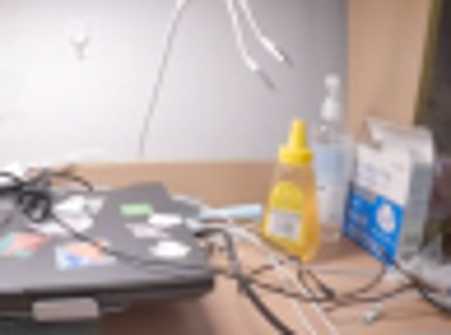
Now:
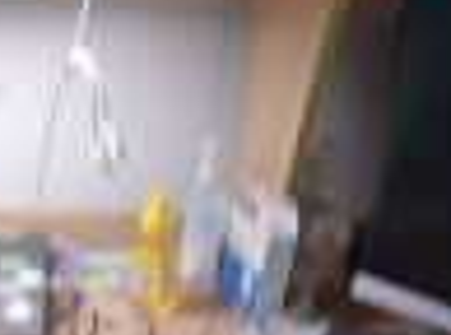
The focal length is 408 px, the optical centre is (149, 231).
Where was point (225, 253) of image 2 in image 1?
[353, 196]
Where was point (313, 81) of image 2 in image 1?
[431, 13]
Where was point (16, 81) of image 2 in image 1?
[99, 36]
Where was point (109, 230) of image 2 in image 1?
[222, 182]
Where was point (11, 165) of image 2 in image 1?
[97, 125]
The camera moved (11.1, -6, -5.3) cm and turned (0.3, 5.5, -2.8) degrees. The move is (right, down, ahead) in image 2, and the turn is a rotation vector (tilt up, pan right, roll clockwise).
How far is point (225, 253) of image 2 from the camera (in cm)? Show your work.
Match in image 1: (353, 196)
Lens distortion: too large to triangulate
Depth ~ 54.7 cm
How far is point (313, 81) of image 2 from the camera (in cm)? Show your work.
Match in image 1: (431, 13)
Lens distortion: too large to triangulate
Depth ~ 39.5 cm
